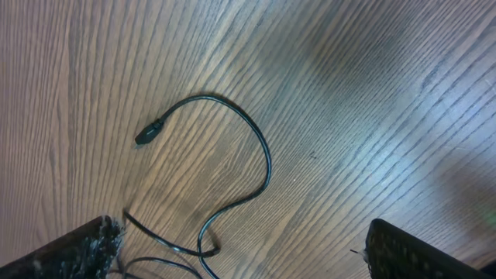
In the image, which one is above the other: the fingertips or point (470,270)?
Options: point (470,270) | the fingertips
the fingertips
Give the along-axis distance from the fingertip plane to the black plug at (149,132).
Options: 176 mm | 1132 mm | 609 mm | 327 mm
176 mm
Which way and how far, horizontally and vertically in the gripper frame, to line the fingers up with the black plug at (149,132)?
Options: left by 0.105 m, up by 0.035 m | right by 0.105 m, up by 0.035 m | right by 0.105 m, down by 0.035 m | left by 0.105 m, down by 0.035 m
left by 0.105 m, down by 0.035 m
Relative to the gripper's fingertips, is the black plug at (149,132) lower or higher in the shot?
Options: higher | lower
higher
